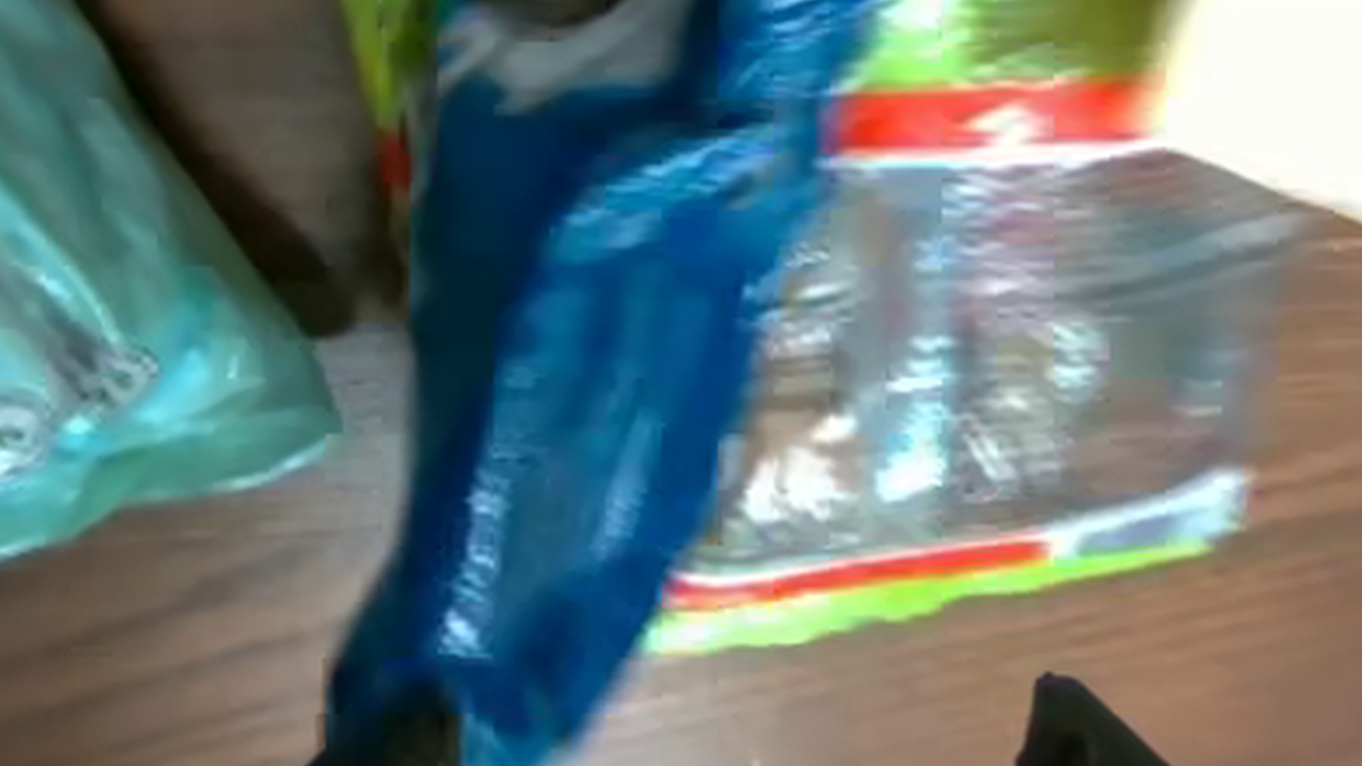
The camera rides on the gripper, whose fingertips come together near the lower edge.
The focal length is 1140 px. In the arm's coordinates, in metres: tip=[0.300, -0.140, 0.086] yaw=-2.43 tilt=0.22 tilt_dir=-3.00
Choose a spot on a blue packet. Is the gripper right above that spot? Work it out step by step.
Blue packet: at (596, 407)
Spot straight below the gripper: (601, 229)
Error right in the picture ≈ -0.005 m
Error up in the picture ≈ 0.014 m (measured parallel to the ground, though from here the point appears below the landing spot)
Picture right, in the arm's axes = (cos(yaw), sin(yaw)) = (cos(-2.43), sin(-2.43)) = (-0.757, -0.653)
Picture up, in the arm's axes = (-sin(yaw), cos(yaw)) = (0.653, -0.757)
Move = error right × picture right + error up × picture up = -0.005 × (-0.757, -0.653) + 0.014 × (0.653, -0.757) = (0.013, -0.007) m
Target = tip + move = (0.300, -0.140) + (0.013, -0.007) = (0.313, -0.147) m
Length of the move = √(0.013² + (-0.007)²) = 0.015 m
Lined up (within 0.02 m)? 0.015 < 0.02, so yes
